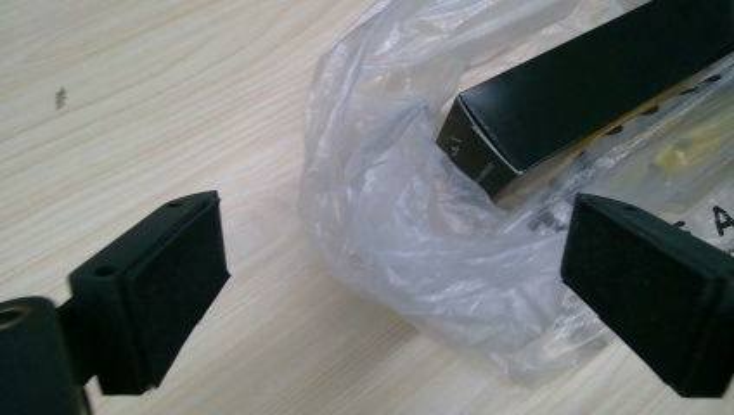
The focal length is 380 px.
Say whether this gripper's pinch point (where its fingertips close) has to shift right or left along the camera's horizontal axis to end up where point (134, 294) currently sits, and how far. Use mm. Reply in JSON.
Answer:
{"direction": "left", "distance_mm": 49}

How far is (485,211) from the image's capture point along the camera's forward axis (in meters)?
0.196

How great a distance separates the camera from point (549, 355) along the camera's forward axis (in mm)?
190

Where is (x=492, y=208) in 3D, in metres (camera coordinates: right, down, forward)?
(0.065, 0.000, 0.196)

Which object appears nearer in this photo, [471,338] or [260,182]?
[471,338]

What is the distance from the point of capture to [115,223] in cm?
20.0

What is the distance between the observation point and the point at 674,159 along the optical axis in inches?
8.22

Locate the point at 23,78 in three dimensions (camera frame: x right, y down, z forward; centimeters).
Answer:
(-21.0, -7.9, 22.8)

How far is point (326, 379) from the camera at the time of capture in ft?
0.590

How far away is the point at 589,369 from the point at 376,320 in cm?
11.1

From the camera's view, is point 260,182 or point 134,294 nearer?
point 134,294

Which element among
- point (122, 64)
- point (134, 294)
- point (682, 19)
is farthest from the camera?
point (122, 64)

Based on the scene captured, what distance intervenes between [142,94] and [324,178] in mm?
127

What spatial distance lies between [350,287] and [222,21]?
0.199m

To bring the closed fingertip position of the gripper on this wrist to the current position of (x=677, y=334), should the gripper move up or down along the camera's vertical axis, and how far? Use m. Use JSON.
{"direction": "down", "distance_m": 0.021}

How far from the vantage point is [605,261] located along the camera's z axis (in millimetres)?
85

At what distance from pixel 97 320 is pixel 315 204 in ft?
0.487

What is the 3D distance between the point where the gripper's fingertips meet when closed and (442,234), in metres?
0.084

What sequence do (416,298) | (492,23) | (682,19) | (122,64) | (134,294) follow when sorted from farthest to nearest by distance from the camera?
(492,23)
(122,64)
(682,19)
(416,298)
(134,294)

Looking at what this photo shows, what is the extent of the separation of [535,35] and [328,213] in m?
0.203

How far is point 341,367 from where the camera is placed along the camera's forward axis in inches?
7.17

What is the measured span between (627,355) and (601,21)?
0.236m

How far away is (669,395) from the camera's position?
188 millimetres

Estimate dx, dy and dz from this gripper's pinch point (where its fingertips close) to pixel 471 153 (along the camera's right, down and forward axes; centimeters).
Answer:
(4.1, -2.9, 7.2)

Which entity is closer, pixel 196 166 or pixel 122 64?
pixel 196 166

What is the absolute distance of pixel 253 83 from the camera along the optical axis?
0.237 m

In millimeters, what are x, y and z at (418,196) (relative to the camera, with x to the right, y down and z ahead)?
(26, -6, 196)
